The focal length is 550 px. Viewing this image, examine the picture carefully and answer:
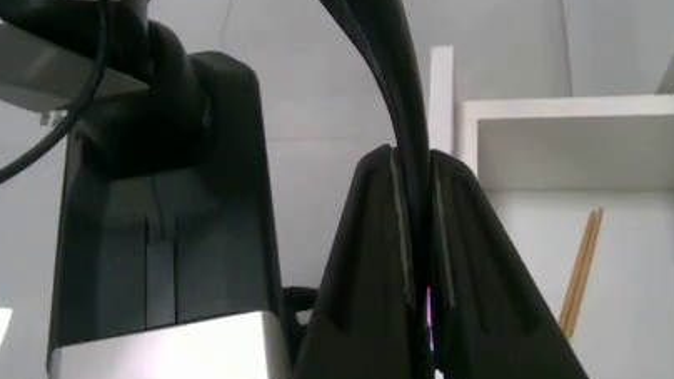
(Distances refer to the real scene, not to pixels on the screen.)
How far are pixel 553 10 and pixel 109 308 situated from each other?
3.082 ft

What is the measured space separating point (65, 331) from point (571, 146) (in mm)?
394

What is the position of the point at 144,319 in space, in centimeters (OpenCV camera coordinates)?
(-12.2, 8.3, 35.3)

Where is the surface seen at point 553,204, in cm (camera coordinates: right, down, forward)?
(20.7, 1.5, 50.7)

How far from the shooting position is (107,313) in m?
0.357

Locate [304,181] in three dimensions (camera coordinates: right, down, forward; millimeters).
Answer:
(-61, -16, 1057)

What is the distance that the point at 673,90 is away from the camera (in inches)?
16.24

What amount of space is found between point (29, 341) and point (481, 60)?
3.148 ft

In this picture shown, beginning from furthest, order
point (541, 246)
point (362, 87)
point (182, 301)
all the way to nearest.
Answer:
1. point (362, 87)
2. point (541, 246)
3. point (182, 301)

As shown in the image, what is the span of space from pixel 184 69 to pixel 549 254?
1.165ft

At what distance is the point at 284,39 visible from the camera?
1.232m

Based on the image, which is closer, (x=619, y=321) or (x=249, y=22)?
(x=619, y=321)

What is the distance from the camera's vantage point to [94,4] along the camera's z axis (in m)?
0.255

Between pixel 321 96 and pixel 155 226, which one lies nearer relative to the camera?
pixel 155 226

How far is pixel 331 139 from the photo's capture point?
42.41 inches

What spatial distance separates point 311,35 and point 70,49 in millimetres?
984

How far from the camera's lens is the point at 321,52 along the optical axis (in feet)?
3.870

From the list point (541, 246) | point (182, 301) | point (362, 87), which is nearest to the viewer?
point (182, 301)

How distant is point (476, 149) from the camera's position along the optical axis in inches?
16.15

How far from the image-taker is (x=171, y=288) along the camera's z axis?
36.1 centimetres

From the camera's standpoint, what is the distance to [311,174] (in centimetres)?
106.0

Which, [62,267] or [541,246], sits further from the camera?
[541,246]
